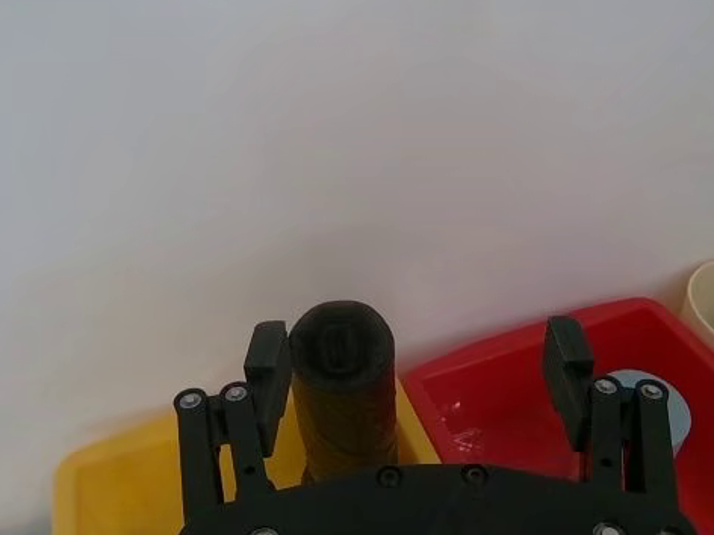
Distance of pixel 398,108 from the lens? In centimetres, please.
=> 25.9
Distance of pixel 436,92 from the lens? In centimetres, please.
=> 26.1
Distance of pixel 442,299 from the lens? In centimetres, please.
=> 33.5
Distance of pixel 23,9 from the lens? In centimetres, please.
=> 19.9
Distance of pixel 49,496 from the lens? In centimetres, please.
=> 34.8
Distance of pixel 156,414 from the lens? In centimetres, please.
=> 33.5
